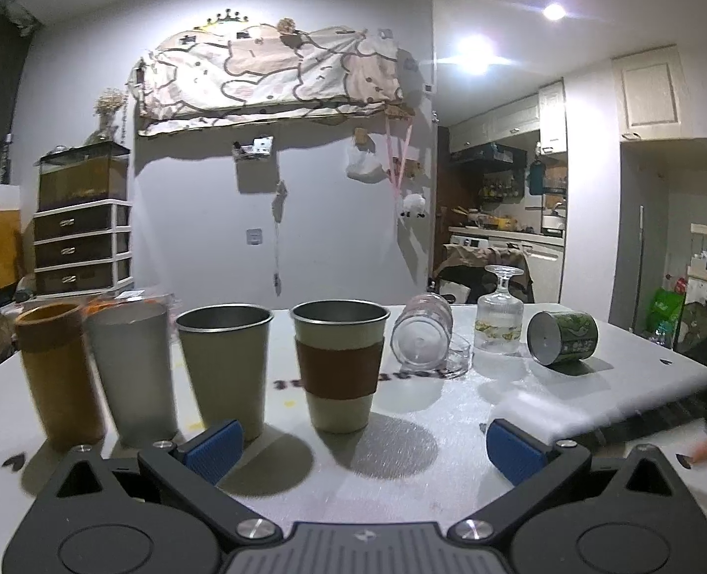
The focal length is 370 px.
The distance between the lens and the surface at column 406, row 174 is 1.352 metres.
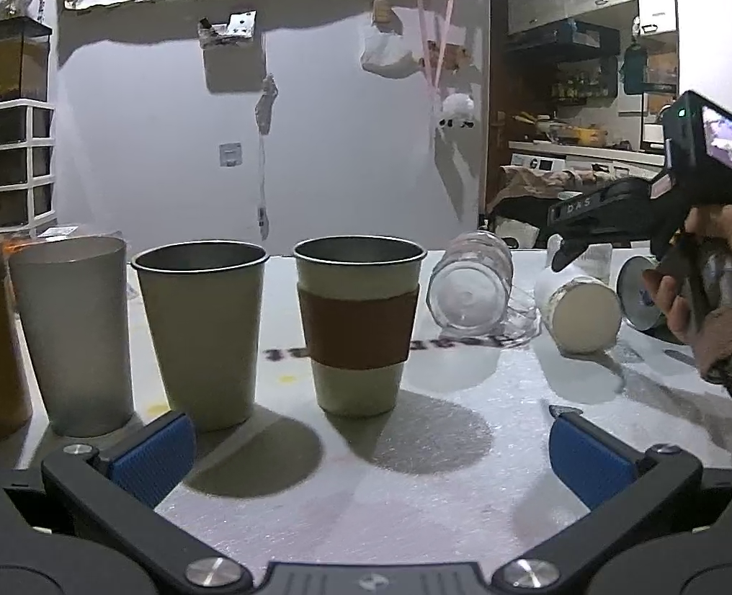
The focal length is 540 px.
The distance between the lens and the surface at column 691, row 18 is 1.687 metres.
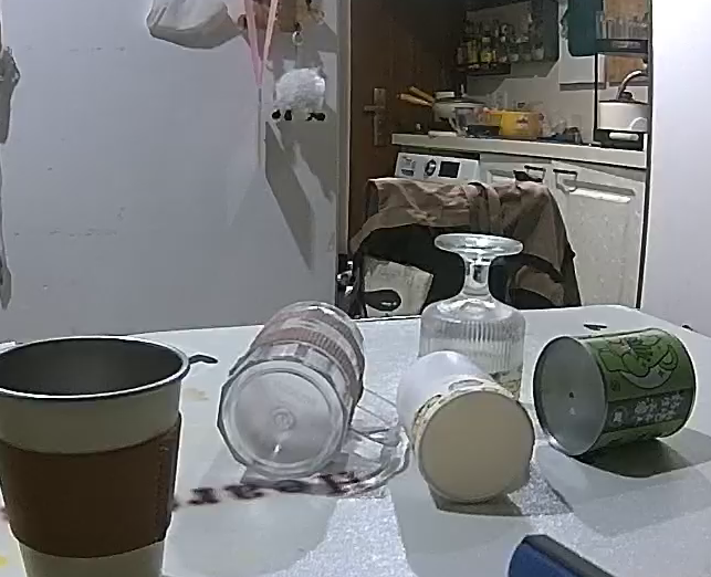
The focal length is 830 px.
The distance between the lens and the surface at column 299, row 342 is 0.475 metres.
